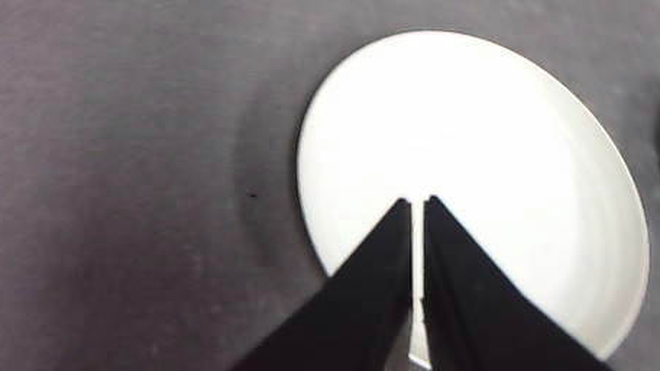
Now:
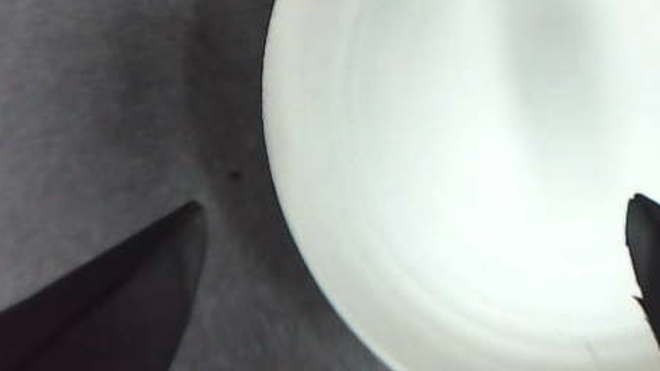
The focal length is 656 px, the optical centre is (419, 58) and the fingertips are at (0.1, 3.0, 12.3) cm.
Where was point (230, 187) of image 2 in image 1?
[249, 201]
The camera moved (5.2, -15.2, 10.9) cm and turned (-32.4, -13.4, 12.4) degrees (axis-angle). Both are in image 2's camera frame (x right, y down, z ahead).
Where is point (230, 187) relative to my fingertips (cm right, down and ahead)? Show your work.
In image 1: (249, 201)
Lens distortion: small
With the camera's turn undone = (249, 201) rotated by (32.4, 13.4, -12.4) degrees = (399, -162)
Disparity in y = -162 - 187 = -349 px
Pixels from centre = -162 - 58 = -220 px
Depth = (focal length × move down - pixels from centre × move ahead) / disparity = (656 × (-15.2) - (-220) × 10.9) / (-349) = (-9971.2 - (-2398)) / (-349) = -7573.2 / (-349) = 21.7 cm
Right of the camera = (x - centre x) × depth / focal length = (230 - 419) × 21.7 / 656 = -6.3 cm
Down from the camera = (y - centre y) × depth / focal length = (187 - 58) × 21.7 / 656 = 4.3 cm
Offset = (right, down, depth) - fingertips = (-6.3, 4.3, 21.7) - (0.1, 3.0, 12.3) = (-6.4, 1.3, 9.4) cm
Would closing now pinch that exact spot? no
